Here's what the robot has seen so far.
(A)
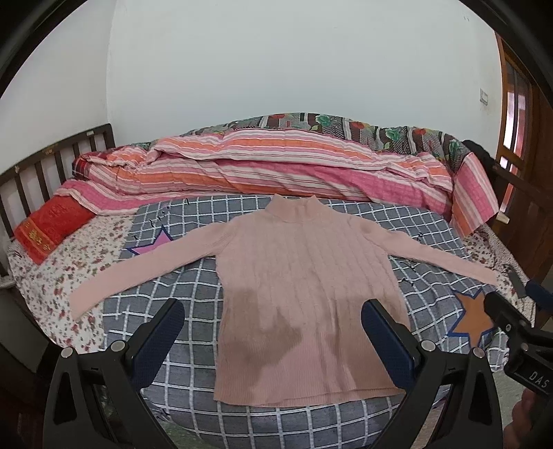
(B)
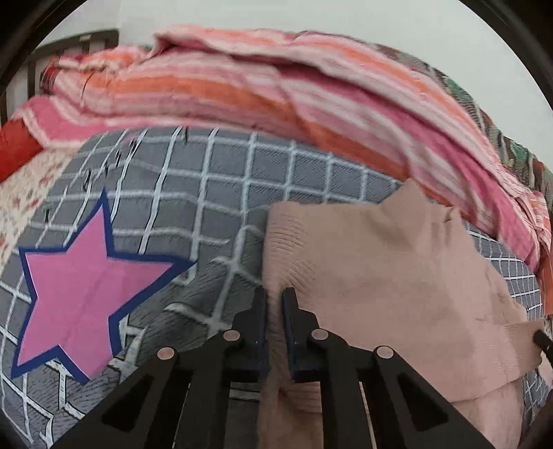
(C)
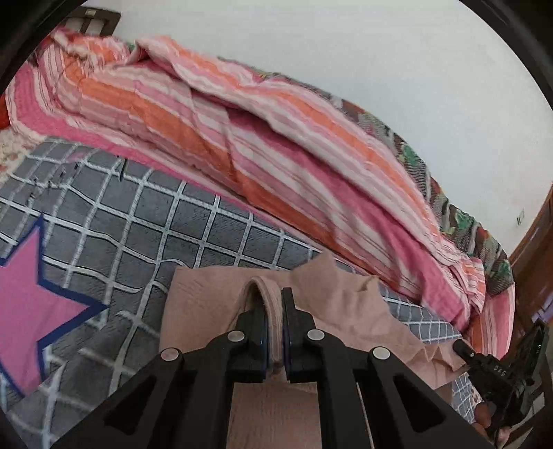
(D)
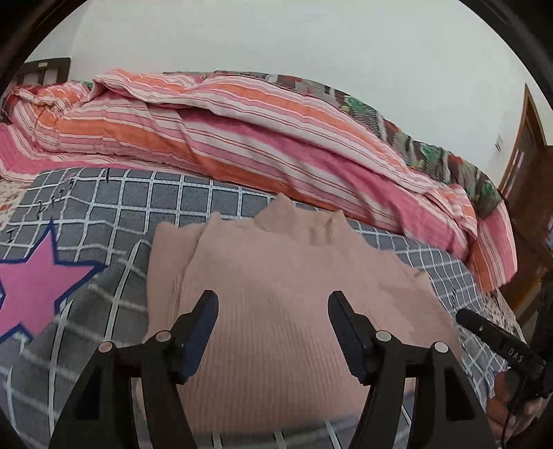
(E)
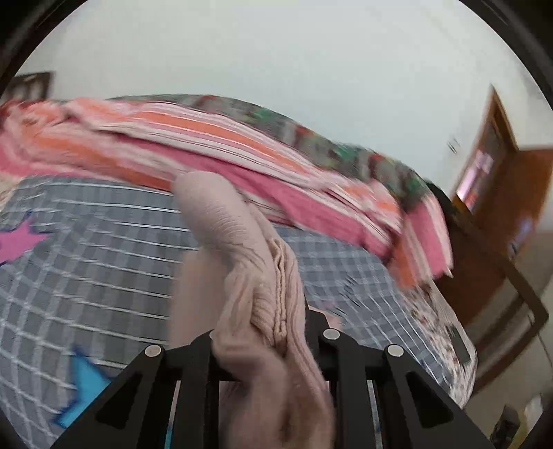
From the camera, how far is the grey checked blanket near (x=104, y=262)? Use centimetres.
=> ~24.7 cm.
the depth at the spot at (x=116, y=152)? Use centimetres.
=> ~36.2 cm.
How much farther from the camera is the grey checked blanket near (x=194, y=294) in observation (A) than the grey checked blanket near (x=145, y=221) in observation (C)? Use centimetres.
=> 16.1 cm.
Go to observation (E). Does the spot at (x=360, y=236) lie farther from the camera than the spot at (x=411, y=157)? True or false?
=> False.
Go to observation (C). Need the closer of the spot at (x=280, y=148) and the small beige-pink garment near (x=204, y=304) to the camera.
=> The small beige-pink garment near (x=204, y=304).
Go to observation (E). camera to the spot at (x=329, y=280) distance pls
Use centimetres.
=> ~44.2 cm.
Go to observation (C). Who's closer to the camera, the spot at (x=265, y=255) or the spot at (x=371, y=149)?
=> The spot at (x=265, y=255).
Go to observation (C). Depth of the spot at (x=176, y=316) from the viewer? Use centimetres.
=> ~13.7 cm.
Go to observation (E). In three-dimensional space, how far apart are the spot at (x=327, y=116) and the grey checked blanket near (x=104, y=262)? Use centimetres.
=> ~73.3 cm.
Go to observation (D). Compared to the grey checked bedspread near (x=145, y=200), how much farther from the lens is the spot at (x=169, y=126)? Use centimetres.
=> ~4.3 cm.
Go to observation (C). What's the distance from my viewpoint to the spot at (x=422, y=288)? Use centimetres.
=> ~34.9 cm.
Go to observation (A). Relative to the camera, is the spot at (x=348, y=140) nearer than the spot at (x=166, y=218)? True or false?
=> False.
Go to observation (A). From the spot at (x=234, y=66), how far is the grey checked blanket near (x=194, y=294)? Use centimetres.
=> ~88.9 cm.
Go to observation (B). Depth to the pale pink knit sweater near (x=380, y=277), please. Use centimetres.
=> ~15.7 cm.
